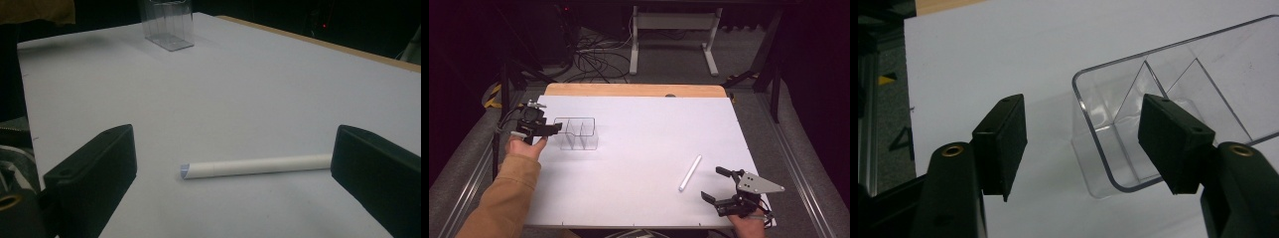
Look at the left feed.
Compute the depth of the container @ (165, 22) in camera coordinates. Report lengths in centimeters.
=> 40.6 cm
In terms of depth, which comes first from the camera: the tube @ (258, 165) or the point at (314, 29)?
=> the tube @ (258, 165)
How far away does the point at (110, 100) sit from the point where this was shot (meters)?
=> 0.285 m
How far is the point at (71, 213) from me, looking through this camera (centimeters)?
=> 5.6 cm
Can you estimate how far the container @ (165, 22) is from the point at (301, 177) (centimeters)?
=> 36.1 cm
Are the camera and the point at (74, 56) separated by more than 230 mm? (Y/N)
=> Y
